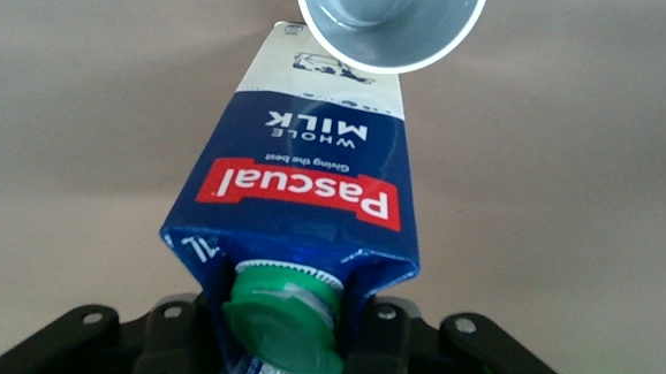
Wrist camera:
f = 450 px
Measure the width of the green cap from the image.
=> ~28 mm.
